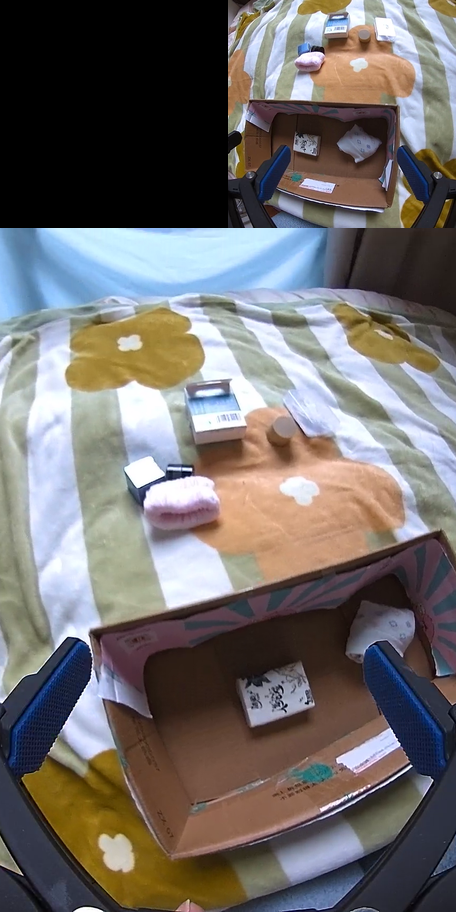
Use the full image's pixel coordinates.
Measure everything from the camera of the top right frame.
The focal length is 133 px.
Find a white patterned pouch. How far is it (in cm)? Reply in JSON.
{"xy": [360, 142], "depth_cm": 24.4}
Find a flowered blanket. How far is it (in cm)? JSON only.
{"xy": [439, 70], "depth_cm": 25.3}
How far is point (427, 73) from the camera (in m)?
0.26
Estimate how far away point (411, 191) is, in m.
0.22
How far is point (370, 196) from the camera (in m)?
0.19
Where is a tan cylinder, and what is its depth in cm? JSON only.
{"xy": [364, 35], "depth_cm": 31.0}
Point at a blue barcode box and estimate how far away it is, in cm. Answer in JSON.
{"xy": [337, 25], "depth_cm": 32.8}
